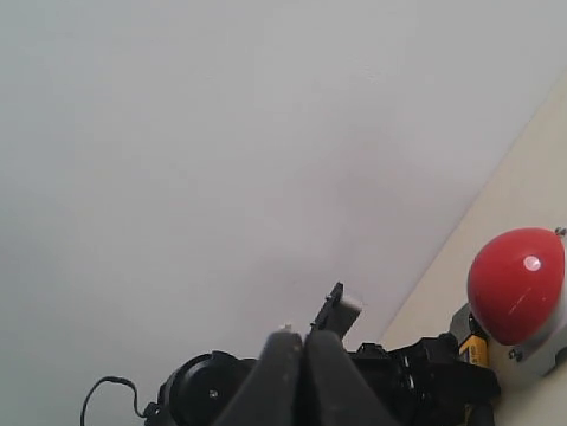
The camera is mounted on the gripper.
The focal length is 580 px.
[request] What is the distance between the camera and point (192, 179)? Round it.
[reply] That's 67cm.
[request] camera to point (462, 240) distance pls
Round it.
[reply] Roughly 67cm.
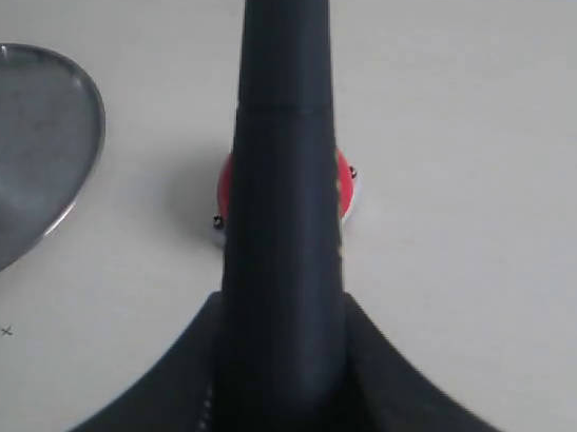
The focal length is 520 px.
[request] What is the distance between the camera and point (420, 279)? Round it.
[reply] That's 35cm.
[request] camera to point (521, 299) distance pls
Round it.
[reply] Roughly 34cm.
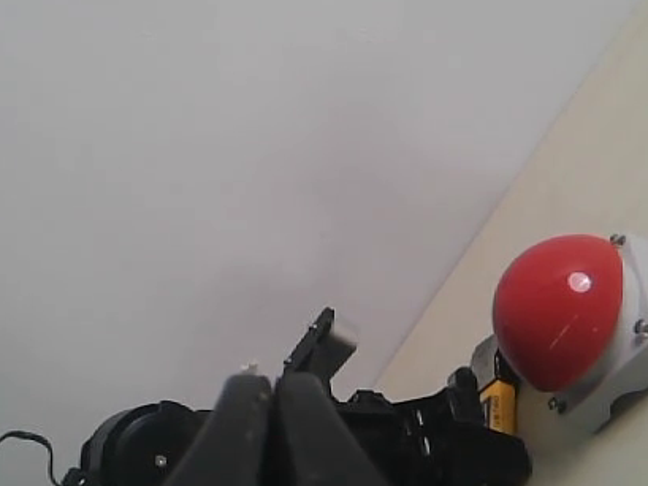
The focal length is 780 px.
[request] What is the distance between the camera and point (531, 444)? Round it.
[reply] That's 51cm.
[request] camera to point (518, 195) distance pls
Round it.
[reply] Roughly 67cm.
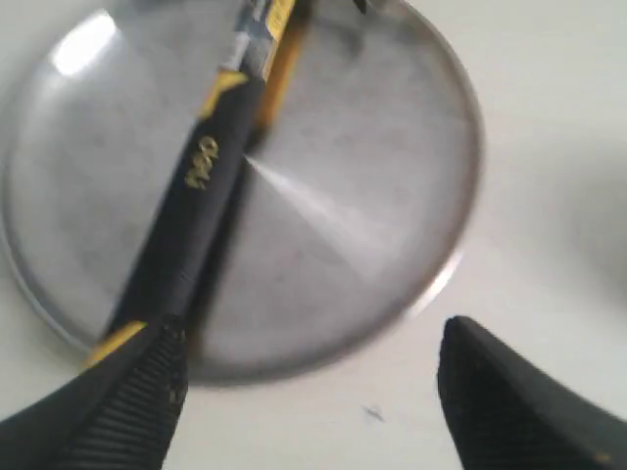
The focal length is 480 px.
[request] What is the distance between the camera and point (72, 21)? Round it.
[reply] That's 31cm.
[request] camera to point (621, 369) distance pls
Round it.
[reply] Roughly 24cm.
